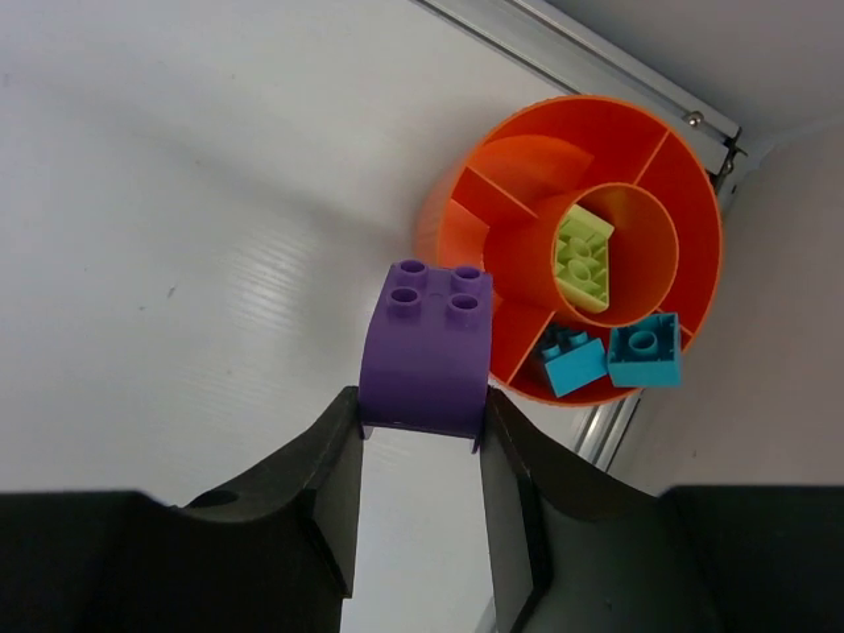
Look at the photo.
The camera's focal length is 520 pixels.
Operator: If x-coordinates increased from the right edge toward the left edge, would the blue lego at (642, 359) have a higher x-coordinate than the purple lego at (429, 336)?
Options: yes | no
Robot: no
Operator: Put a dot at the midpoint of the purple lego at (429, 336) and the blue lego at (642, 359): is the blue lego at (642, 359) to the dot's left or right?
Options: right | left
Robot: right
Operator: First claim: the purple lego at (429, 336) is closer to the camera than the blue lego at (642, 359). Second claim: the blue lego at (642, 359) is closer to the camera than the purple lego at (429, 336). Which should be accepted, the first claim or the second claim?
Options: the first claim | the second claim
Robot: the first claim
